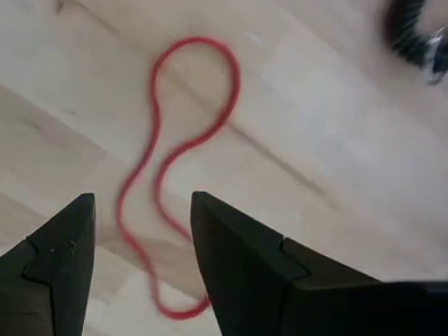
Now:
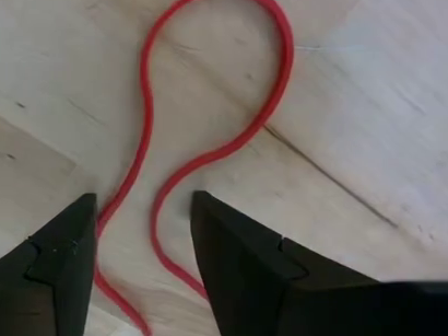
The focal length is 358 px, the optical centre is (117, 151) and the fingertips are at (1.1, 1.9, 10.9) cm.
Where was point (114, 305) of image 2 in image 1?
[130, 255]
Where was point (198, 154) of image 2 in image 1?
[184, 142]
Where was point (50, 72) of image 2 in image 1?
[93, 91]
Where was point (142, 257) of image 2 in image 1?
[150, 217]
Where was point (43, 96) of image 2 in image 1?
[87, 107]
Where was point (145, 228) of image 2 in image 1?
[152, 195]
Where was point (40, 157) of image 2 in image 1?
[84, 147]
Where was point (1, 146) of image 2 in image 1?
[57, 139]
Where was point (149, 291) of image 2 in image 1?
[154, 241]
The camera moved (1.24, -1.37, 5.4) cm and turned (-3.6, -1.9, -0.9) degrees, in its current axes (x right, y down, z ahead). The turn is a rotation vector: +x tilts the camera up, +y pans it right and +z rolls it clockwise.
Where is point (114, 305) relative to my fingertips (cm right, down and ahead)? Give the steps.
Match in image 1: (130, 255)
Lens distortion: small
Corrected for the turn = (130, 255) rotated by (3.6, 1.9, 0.9) degrees = (140, 231)
Shift in y = 231 - 305 = -74 px
Pixels from centre = 231 - 151 = 80 px
Depth = (focal length * move down - pixels from centre * move ahead) / shift = (358 * (-1.37) - 80 * 5.4) / (-74) = (-490.46 - 432) / (-74) = -922.46 / (-74) = 12.5 cm
Right of the camera = (x - centre x) * depth / focal length = (114 - 117) * 12.5 / 358 = -0.1 cm
Down from the camera = (y - centre y) * depth / focal length = (305 - 151) * 12.5 / 358 = 5.4 cm
Offset = (right, down, depth) - fingertips = (-0.1, 5.4, 12.5) - (1.1, 1.9, 10.9) = (-1.2, 3.5, 1.6) cm
Would closing now pinch that exact spot? no
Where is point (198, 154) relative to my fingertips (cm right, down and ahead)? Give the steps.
Match in image 1: (184, 142)
Lens distortion: small
Corrected for the turn = (184, 142) rotated by (3.6, 1.9, 0.9) degrees = (197, 120)
Shift in y = 120 - 154 = -34 px
Pixels from centre = 120 - 151 = -31 px
Depth = (focal length * move down - pixels from centre * move ahead) / shift = (358 * (-1.37) - (-31) * 5.4) / (-34) = (-490.46 - (-167.4)) / (-34) = -323.06 / (-34) = 9.5 cm
Right of the camera = (x - centre x) * depth / focal length = (198 - 117) * 9.5 / 358 = 2.1 cm
Down from the camera = (y - centre y) * depth / focal length = (154 - 151) * 9.5 / 358 = 0.1 cm
Offset = (right, down, depth) - fingertips = (2.1, 0.1, 9.5) - (1.1, 1.9, 10.9) = (1.0, -1.8, -1.4) cm
Would closing now pinch that exact spot? no
